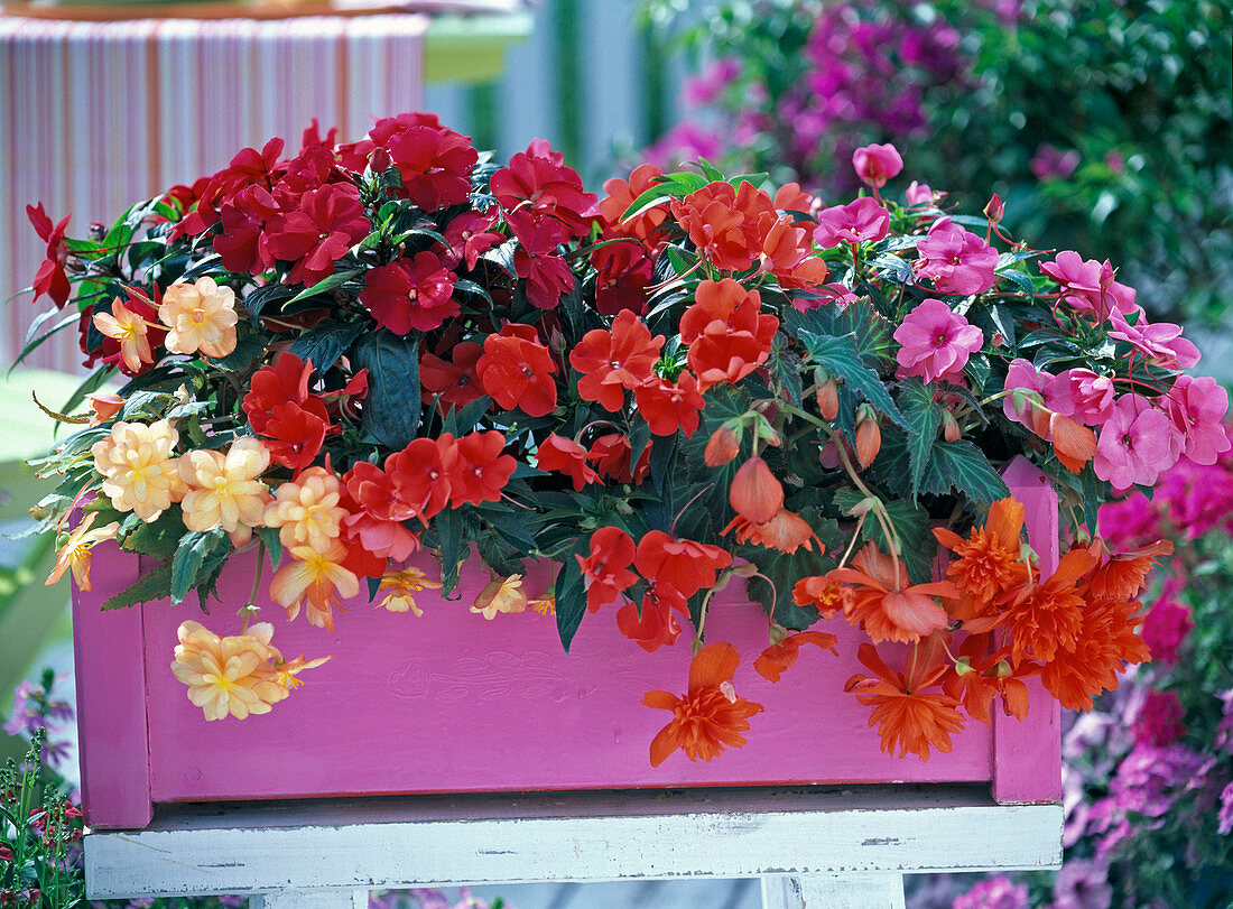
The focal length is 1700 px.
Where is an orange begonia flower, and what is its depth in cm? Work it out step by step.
Position in the image: (703, 710)
Endpoints: (657, 766), (735, 648)
Span in pixels = sqrt((735 - 657)^2 + (766 - 648)^2) = 141 px
Real span ≈ 8.5 cm
Distance = focal length * real span / span in pixels = 1700 * 8.5 / 141 = 102.5 cm
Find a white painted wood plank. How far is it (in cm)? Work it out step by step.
Position in the image: (574, 837)
Endpoints: (93, 852), (1055, 823)
Span in pixels = sqrt((1055 - 93)^2 + (852 - 823)^2) = 962 px
Real span ≈ 61.7 cm
Distance = focal length * real span / span in pixels = 1700 * 61.7 / 962 = 109.0 cm
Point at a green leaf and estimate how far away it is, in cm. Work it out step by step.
Position in the image: (390, 388)
Endpoints: (382, 328), (397, 450)
Span in pixels = sqrt((397 - 382)^2 + (450 - 328)^2) = 123 px
Real span ≈ 7.2 cm
Distance = focal length * real span / span in pixels = 1700 * 7.2 / 123 = 99.5 cm
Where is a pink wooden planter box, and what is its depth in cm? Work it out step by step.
Position in the image: (494, 705)
Endpoints: (81, 705), (1057, 705)
Span in pixels = 1057 - 81 = 976 px
Real span ≈ 62.3 cm
Distance = focal length * real span / span in pixels = 1700 * 62.3 / 976 = 108.5 cm
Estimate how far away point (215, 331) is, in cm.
101.6
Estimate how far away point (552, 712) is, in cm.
108.5
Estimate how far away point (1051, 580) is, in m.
1.01
